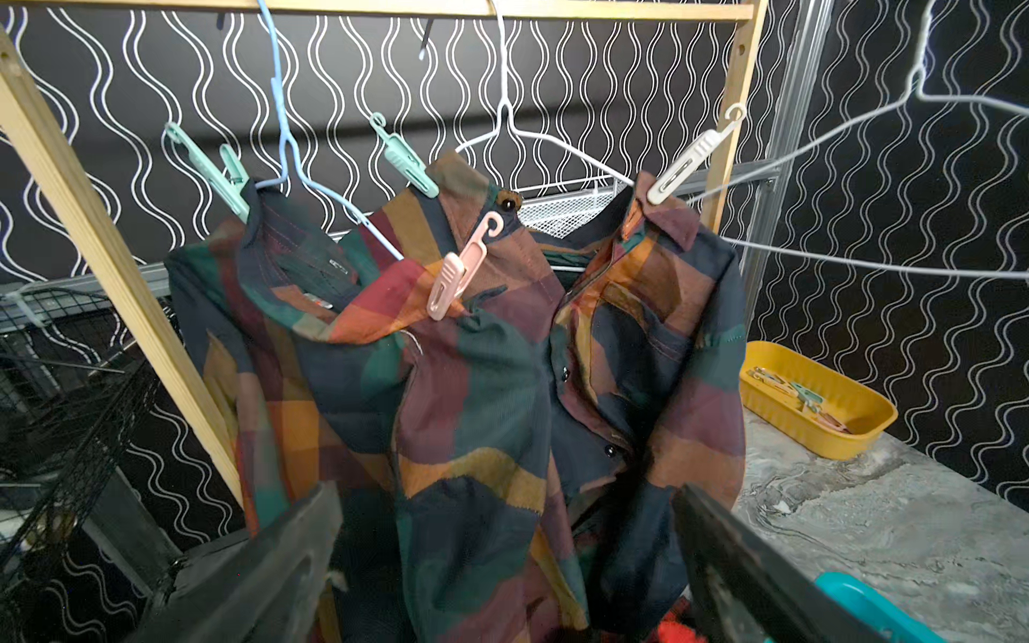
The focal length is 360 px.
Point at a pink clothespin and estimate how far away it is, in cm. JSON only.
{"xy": [459, 269], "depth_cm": 19.5}
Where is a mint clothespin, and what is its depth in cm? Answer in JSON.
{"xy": [402, 157], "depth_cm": 29.7}
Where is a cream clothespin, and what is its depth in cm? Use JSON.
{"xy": [702, 146], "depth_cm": 25.1}
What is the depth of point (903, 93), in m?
0.558
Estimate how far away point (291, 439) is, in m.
0.367
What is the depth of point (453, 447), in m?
0.218
